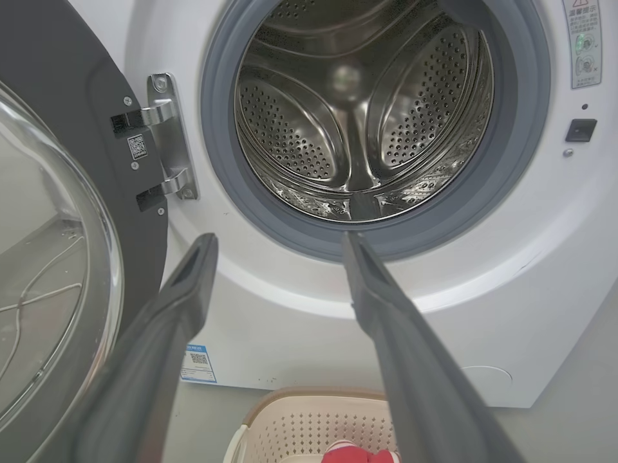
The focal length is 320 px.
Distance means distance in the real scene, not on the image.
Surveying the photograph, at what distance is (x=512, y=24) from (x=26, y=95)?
0.38 metres

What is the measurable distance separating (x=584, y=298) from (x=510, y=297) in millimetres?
88

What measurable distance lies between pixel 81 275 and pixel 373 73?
62.4 centimetres

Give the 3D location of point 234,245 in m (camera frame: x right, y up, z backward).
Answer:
(-0.101, -0.020, -0.420)

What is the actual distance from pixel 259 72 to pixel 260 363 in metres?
0.57

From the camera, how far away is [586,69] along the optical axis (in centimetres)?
28.3

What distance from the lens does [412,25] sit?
0.60 meters

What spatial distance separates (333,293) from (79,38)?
15.30 inches

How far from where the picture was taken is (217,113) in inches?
12.80

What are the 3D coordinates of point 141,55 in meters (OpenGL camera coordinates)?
(-0.164, 0.173, -0.294)

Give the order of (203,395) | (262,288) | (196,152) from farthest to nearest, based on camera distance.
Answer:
(203,395), (262,288), (196,152)

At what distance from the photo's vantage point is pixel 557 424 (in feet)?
1.77

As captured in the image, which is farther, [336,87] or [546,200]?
[336,87]

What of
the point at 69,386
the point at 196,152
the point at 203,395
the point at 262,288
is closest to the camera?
the point at 69,386

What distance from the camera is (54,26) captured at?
20.2 centimetres

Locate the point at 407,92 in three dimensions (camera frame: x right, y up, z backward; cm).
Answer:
(20.5, 29.3, -67.4)

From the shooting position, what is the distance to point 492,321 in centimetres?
42.9

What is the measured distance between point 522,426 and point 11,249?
2.381 feet

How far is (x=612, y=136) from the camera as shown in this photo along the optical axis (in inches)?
12.09

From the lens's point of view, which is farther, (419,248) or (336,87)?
(336,87)

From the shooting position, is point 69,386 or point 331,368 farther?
point 331,368

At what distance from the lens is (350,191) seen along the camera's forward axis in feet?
2.59

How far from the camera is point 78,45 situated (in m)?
0.22
